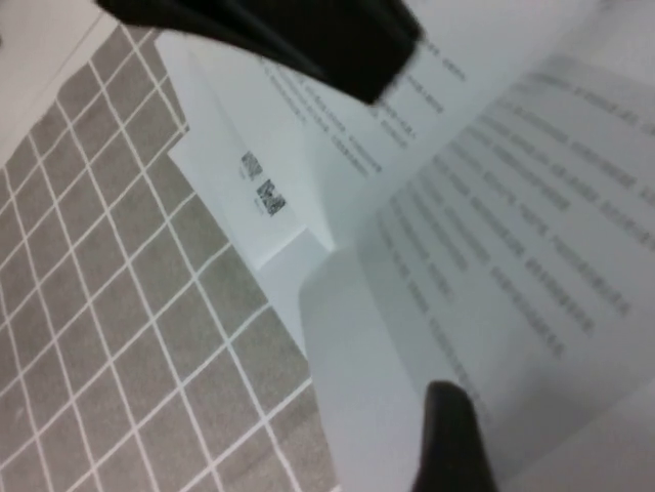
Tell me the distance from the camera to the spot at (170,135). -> 38.9 centimetres
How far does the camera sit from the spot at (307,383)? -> 29.2 centimetres
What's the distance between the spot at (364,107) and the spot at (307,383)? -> 13.0 centimetres
